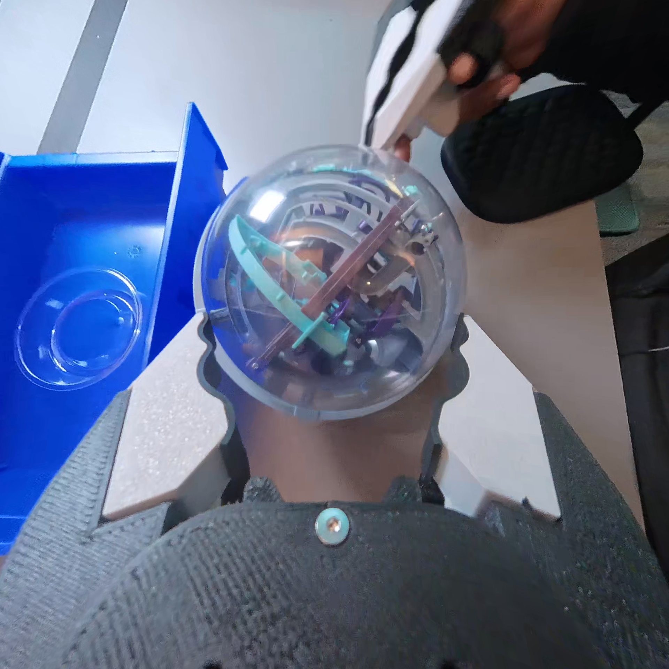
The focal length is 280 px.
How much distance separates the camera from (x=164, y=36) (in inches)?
14.31

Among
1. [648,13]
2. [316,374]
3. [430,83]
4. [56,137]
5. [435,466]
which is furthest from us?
[56,137]

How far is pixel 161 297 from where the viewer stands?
0.167m

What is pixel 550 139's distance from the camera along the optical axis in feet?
0.910

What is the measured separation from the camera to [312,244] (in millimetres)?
137

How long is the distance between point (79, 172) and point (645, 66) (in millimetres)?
516

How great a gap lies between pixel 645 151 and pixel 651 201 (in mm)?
244

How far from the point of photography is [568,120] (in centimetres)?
28.1

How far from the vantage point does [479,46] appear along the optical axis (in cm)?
17.0

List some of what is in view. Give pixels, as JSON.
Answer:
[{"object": "clear plastic maze ball", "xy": [329, 282]}]

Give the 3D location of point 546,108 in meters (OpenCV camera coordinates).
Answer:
(0.217, -0.231, 0.287)

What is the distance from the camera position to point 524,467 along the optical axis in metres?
0.064

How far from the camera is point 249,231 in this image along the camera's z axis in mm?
134

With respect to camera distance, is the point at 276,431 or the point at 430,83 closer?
the point at 430,83

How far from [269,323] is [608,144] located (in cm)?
37.5

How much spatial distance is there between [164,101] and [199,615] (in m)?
0.472

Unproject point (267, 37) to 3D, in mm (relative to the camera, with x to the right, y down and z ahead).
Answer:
(-84, -375, 355)

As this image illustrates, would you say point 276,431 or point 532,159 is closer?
point 276,431
